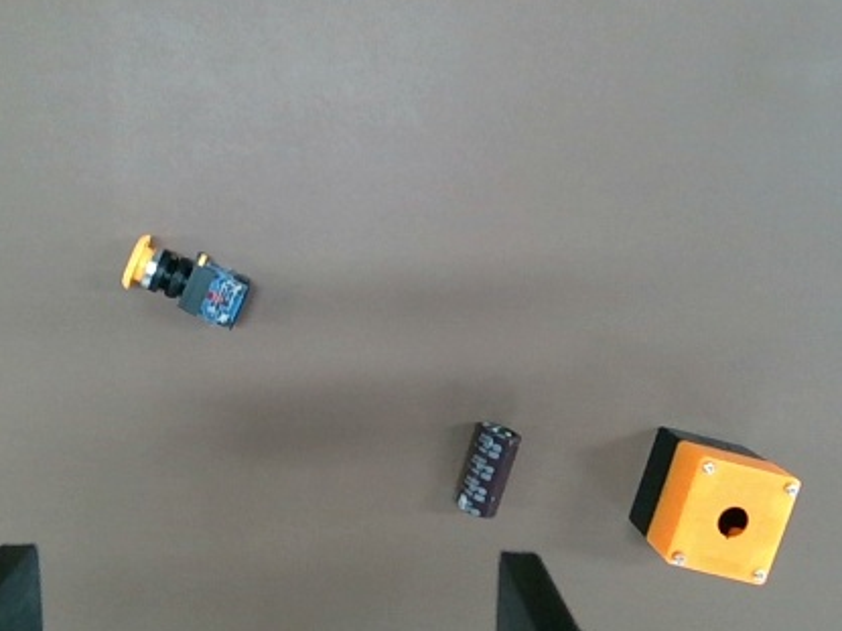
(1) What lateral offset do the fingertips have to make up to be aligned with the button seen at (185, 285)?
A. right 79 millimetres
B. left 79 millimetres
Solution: B
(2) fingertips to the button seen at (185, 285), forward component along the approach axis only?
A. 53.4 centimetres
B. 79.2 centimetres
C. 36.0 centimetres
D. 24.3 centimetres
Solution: C
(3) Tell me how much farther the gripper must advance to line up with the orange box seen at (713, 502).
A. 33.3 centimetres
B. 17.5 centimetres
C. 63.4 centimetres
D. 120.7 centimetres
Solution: A
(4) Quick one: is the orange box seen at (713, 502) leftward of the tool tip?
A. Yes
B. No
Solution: B
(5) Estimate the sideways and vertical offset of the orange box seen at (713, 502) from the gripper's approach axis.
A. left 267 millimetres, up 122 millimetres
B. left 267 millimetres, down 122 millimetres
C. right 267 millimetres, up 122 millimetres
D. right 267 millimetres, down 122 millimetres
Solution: D
